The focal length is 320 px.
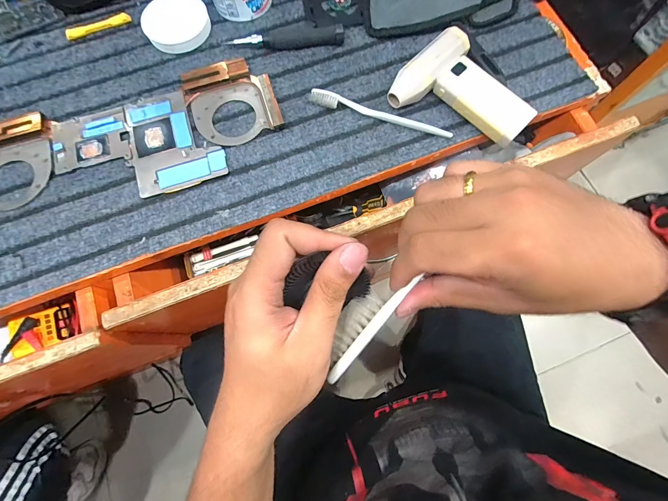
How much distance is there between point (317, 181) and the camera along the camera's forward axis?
1.145ft

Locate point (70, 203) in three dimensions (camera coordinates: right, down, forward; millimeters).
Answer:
(-283, -50, 348)

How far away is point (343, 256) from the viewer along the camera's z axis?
6.87 inches

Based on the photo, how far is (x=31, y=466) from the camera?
1.734 ft

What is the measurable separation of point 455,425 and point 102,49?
0.596m

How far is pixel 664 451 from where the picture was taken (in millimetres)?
816

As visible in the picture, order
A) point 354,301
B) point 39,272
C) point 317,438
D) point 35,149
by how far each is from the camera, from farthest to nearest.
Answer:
point 317,438, point 35,149, point 39,272, point 354,301

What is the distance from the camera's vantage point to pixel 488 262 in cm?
15.2

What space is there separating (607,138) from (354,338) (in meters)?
0.379

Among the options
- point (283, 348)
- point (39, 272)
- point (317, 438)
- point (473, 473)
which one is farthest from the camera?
point (317, 438)

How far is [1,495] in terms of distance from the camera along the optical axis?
0.488m

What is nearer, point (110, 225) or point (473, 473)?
point (473, 473)

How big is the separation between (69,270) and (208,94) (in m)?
0.240

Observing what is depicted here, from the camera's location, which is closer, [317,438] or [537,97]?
[537,97]

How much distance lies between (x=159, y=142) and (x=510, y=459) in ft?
1.521

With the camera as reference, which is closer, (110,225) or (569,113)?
(110,225)

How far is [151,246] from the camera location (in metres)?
0.331

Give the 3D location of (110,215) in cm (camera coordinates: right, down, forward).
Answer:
(-23.5, -3.7, 34.2)

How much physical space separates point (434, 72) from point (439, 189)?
0.231 m

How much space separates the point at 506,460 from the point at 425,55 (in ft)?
1.300

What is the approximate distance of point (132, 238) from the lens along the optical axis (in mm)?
335

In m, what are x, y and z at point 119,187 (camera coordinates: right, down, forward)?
(-0.232, -0.068, 0.350)

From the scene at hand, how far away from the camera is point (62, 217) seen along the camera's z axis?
34.2cm
